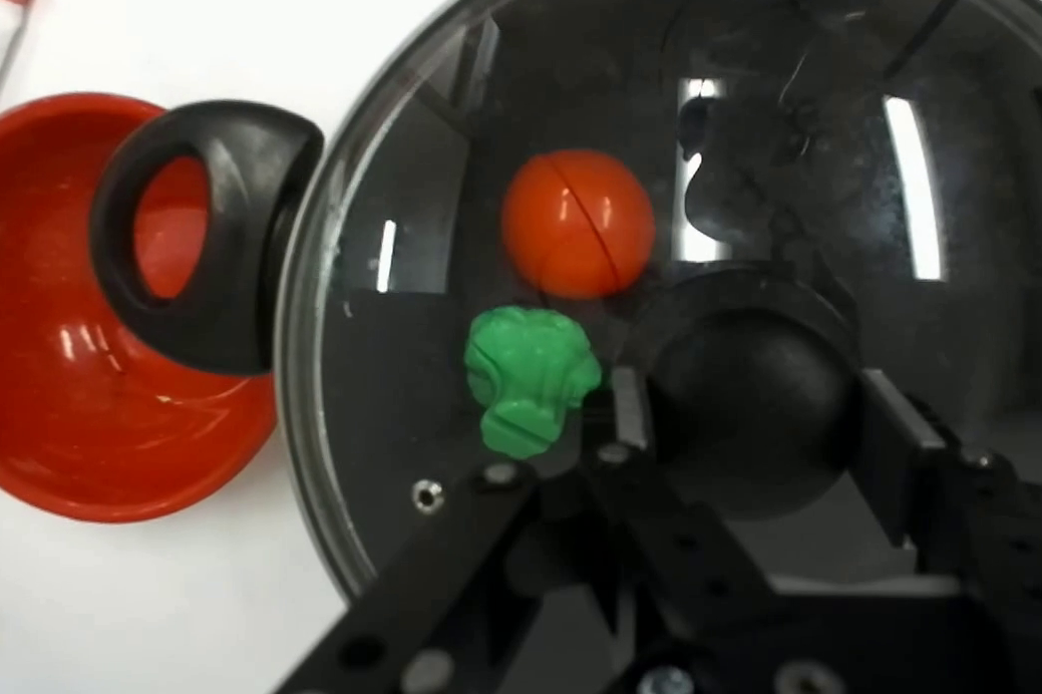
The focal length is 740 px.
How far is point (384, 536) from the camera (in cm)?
21.8
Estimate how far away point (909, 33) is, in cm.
19.7
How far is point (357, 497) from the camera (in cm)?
21.9
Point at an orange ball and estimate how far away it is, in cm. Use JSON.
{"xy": [579, 226], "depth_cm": 21.2}
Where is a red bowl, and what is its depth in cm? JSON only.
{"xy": [110, 434], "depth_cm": 31.4}
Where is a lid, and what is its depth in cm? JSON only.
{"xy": [654, 153], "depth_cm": 21.3}
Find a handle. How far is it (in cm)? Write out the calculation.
Pixel: (253, 143)
Edge pixels: (164, 354), (224, 101)
Size in pixels = √((224 - 164)² + (354 - 101)²) = 260 px
Real size ≈ 7.7 cm
Depth = focal length × real size / size in pixels = 740 × 7.7 / 260 = 21.9 cm
